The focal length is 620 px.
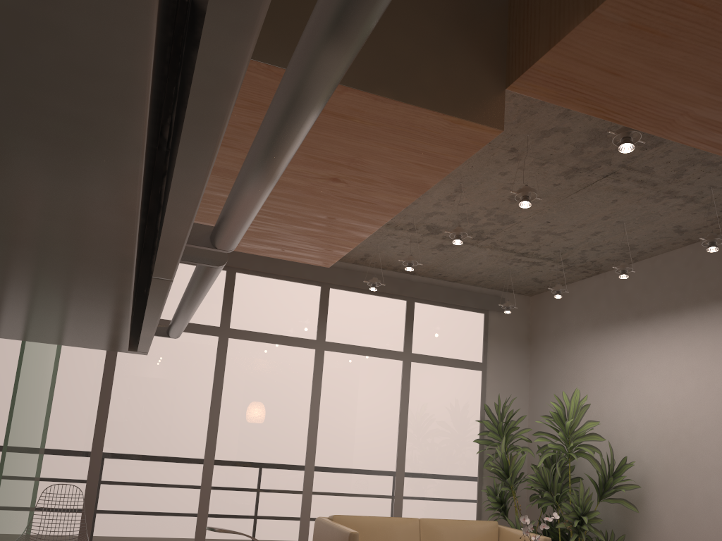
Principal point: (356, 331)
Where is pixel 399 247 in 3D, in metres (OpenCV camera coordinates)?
(0.43, -0.83, 6.22)

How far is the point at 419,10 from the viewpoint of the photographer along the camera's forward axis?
231 centimetres

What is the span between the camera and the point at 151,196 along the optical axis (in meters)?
1.11

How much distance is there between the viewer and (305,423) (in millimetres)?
6443

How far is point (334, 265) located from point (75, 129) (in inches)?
259

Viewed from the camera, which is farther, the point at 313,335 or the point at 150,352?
the point at 313,335

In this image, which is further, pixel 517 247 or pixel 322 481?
pixel 322 481

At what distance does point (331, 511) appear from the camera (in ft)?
21.0

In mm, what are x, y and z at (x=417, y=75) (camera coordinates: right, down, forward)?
(220, -929, 2257)

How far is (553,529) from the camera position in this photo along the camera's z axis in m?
6.13

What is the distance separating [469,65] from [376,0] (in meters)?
2.34

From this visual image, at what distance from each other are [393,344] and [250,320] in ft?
5.27

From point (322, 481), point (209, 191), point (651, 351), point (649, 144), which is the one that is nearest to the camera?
point (209, 191)

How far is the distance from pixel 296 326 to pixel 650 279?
11.5 feet

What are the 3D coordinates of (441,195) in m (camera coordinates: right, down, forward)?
(0.67, -1.07, 4.90)

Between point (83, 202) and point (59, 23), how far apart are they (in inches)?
7.1

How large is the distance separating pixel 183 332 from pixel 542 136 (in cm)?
386

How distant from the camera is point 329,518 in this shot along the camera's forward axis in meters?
5.24

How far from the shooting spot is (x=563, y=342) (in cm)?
699

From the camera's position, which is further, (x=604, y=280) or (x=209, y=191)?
(x=604, y=280)

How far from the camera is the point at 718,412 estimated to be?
5.04 m

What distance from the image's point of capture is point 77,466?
564cm

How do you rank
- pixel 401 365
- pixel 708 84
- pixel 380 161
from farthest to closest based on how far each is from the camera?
1. pixel 401 365
2. pixel 380 161
3. pixel 708 84
